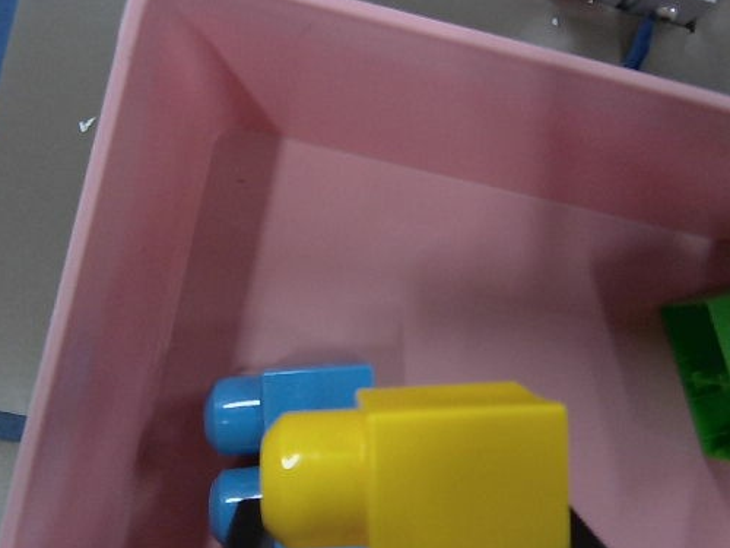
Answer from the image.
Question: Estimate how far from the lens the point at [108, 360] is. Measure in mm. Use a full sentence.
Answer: The camera's distance to the point at [108, 360] comes out to 195 mm.

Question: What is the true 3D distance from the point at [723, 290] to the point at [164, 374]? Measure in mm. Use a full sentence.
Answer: Going straight from the point at [723, 290] to the point at [164, 374] covers 228 mm.

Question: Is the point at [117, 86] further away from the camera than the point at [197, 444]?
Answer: no

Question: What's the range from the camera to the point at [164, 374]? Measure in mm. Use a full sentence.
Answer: The camera's distance to the point at [164, 374] comes out to 254 mm.

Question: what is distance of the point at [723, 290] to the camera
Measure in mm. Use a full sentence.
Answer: Along the camera's viewing axis, the point at [723, 290] is 281 mm out.

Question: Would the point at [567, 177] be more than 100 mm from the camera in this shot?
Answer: yes

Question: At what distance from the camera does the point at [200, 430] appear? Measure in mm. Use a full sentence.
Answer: From the lens, the point at [200, 430] is about 254 mm away.

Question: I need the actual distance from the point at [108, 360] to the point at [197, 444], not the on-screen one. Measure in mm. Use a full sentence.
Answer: The point at [108, 360] and the point at [197, 444] are 72 mm apart.

